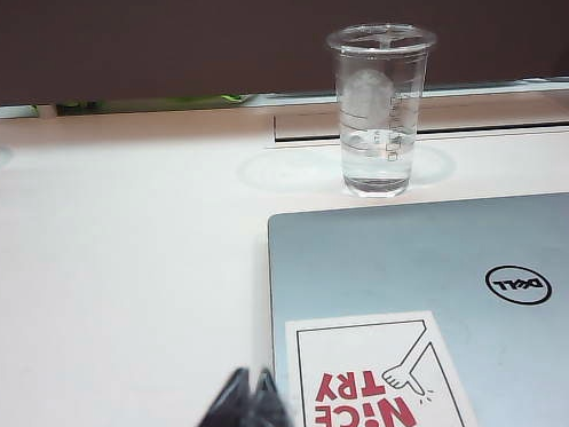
range to the cup seen at (380, 111) from gripper tips ... 37.4 centimeters
